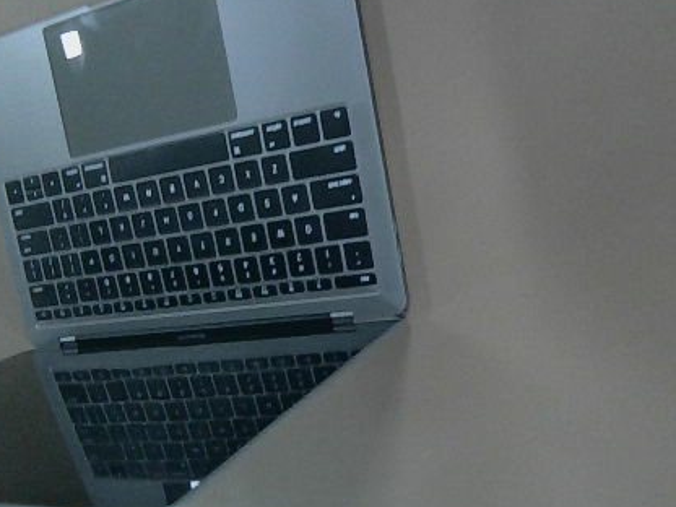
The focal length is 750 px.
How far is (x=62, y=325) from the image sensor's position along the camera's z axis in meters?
0.544

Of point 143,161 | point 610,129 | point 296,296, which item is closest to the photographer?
point 610,129

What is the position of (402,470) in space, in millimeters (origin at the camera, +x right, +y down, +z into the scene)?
(38, 129, 441)

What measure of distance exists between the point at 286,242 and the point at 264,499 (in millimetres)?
177

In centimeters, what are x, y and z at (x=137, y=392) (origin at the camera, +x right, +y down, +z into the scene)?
(-10.2, 7.1, 38.9)

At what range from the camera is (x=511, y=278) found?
39.1 centimetres

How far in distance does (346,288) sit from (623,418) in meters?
0.165

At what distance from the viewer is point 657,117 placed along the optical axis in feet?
1.135

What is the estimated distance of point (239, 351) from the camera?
435 millimetres

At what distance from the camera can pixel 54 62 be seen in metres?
0.507

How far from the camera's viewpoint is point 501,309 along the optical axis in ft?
1.301

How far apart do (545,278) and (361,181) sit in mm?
112

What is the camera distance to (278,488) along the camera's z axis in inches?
19.17

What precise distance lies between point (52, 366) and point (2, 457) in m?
0.171

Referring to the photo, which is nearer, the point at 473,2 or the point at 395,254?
the point at 473,2

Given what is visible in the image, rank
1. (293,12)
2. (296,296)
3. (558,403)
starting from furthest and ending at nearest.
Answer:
(296,296) > (293,12) > (558,403)

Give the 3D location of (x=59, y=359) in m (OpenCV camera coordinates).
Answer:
(-0.184, 0.071, 0.511)

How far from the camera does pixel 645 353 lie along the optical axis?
36.4cm

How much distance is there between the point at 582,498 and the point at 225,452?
0.698ft

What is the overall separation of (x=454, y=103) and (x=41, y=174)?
0.295 m

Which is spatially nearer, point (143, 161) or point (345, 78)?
point (345, 78)

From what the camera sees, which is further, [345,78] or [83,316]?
[83,316]

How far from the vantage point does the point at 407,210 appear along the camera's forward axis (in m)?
0.413
